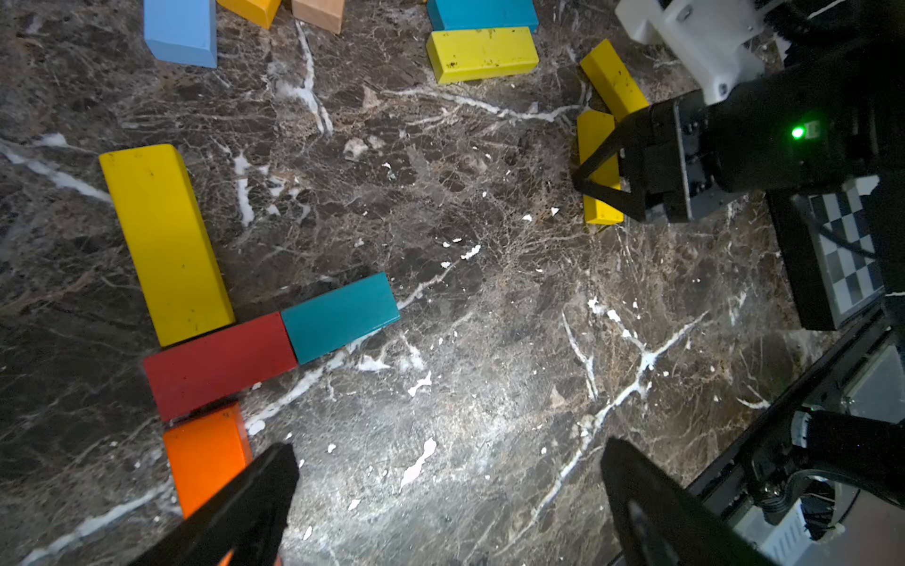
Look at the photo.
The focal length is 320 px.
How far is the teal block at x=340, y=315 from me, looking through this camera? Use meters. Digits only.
0.179
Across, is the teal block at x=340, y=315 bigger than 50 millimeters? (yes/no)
no
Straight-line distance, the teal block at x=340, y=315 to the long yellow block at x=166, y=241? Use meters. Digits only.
0.089
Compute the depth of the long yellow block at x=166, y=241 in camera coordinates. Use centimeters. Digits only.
15.4
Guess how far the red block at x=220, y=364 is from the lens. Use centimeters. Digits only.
15.6
